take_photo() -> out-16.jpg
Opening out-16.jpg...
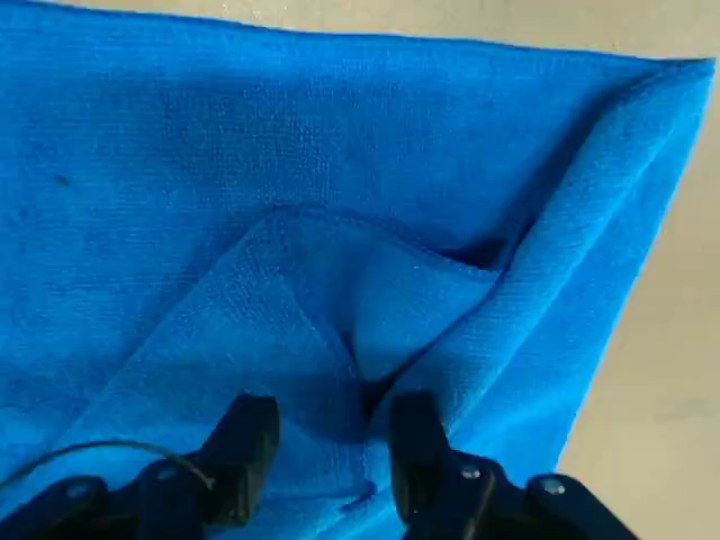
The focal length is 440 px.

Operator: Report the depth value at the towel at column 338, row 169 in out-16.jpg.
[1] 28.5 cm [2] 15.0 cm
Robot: [2] 15.0 cm
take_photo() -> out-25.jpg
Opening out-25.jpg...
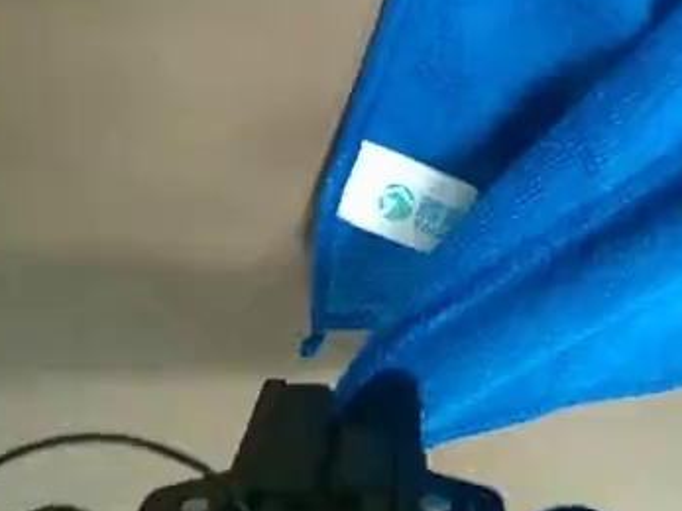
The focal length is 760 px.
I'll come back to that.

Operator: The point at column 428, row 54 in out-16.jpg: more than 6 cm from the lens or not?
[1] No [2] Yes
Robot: [2] Yes
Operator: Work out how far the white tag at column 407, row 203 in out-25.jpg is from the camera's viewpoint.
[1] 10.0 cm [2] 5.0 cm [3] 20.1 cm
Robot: [3] 20.1 cm
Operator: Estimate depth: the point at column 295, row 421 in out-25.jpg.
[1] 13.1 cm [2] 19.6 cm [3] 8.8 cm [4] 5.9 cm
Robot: [1] 13.1 cm
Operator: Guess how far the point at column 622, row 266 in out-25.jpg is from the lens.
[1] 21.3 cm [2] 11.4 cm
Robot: [1] 21.3 cm
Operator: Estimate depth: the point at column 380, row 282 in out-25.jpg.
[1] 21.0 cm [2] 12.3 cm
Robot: [1] 21.0 cm
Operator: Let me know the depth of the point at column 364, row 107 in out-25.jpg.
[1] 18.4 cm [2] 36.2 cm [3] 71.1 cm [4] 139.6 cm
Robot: [1] 18.4 cm
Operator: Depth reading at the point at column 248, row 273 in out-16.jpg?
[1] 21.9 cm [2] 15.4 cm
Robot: [2] 15.4 cm
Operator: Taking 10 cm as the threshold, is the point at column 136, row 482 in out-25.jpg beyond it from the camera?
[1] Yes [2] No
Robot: [1] Yes
